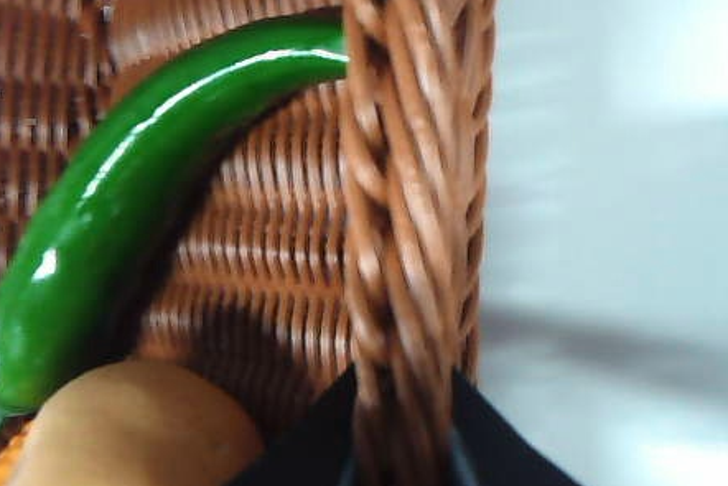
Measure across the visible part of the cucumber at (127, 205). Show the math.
Actual size ≈ 3.4 cm
Endpoints: (70, 161), (175, 243)
Apparent size = √((175 - 70)² + (243 - 161)²) = 133 px
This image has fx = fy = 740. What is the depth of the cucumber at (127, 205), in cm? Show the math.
Distance from the camera = focal length · actual size / apparent size = 740 · 3.4 / 133 = 18.9 cm
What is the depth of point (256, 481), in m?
0.086
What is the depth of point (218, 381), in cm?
18.9
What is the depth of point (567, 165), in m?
0.188
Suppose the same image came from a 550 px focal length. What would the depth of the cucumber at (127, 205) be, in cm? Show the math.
Distance from the camera = focal length · actual size / apparent size = 550 · 3.4 / 133 = 14.1 cm
